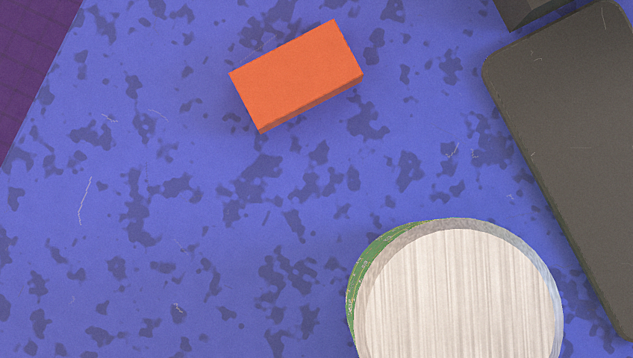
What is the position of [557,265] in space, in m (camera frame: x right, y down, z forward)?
(0.110, 0.040, 0.471)

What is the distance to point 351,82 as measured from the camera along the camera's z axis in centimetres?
45.7

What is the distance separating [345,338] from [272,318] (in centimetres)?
3.5

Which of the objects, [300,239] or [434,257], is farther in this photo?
[300,239]

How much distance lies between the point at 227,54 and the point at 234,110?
2.6 centimetres

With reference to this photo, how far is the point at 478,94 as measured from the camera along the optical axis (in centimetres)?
47.5

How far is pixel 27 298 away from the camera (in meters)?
0.47

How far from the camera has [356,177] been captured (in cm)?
47.3

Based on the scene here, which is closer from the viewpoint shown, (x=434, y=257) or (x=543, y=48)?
(x=434, y=257)

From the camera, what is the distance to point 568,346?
18.46 inches

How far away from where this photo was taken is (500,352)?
360 mm

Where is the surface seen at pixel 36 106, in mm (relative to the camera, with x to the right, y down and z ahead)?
(-128, -33, 475)

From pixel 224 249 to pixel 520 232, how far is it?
5.32 inches

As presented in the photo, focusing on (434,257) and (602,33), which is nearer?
(434,257)

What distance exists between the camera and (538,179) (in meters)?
0.47

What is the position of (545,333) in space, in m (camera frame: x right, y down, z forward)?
(0.079, 0.054, 0.360)

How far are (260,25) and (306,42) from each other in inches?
1.32

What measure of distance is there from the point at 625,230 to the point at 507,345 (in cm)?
13.1

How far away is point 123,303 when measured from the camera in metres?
0.47

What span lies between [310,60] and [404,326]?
0.14 m

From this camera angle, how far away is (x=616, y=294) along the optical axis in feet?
1.52
